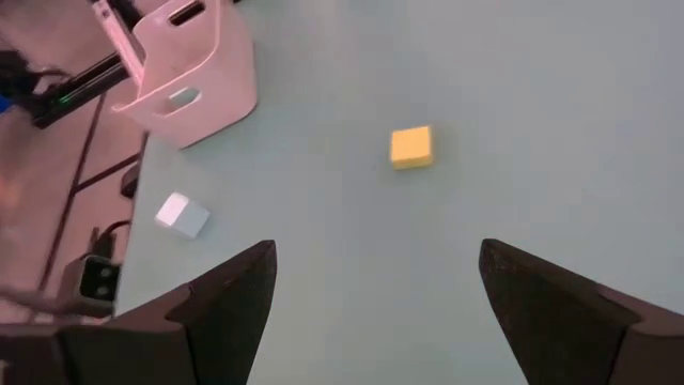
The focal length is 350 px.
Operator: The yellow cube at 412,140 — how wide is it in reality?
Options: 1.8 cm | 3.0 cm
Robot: 3.0 cm
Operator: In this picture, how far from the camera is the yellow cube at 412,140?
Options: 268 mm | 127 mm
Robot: 268 mm
